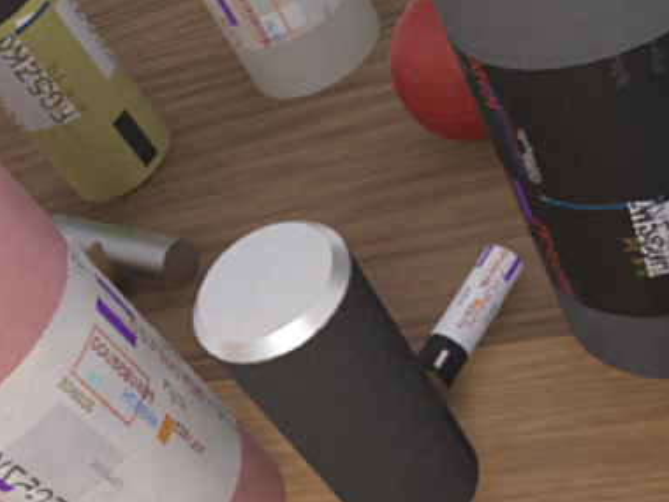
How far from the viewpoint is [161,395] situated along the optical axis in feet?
1.061

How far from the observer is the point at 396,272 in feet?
1.494

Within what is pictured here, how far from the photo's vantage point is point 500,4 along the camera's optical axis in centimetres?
24.8

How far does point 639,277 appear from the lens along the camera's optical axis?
31.8 centimetres

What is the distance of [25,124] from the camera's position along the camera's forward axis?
1.798ft

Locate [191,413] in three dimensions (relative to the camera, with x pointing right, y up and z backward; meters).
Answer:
(-0.052, -0.058, -0.339)

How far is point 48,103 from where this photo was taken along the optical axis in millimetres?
533

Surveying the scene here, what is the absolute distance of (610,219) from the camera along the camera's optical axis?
29.9cm

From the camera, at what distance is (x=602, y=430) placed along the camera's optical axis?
1.173 ft

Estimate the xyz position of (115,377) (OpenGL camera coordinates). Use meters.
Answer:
(-0.071, -0.041, -0.303)
